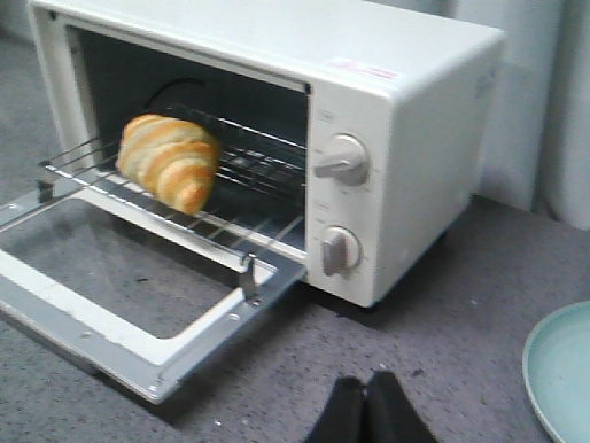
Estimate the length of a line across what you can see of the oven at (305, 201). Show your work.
Real size ≈ 44.2 cm
Edge pixels: (12, 201), (467, 201)
Size in the image = 467 - 12 = 455 px
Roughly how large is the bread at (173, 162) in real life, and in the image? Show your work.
Real size ≈ 8.3 cm
Edge pixels: (120, 145), (214, 176)
Size in the image = sqrt((214 - 120)^2 + (176 - 145)^2) = 99 px
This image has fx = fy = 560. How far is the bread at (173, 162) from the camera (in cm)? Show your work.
Distance from the camera = focal length * real size / size in the image = 560 * 8.3 / 99 = 46.9 cm
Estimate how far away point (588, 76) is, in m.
0.58
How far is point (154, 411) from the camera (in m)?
0.40
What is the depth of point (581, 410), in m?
0.42
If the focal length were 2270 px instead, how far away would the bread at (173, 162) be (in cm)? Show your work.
Distance from the camera = focal length * real size / size in the image = 2270 * 8.3 / 99 = 190.3 cm
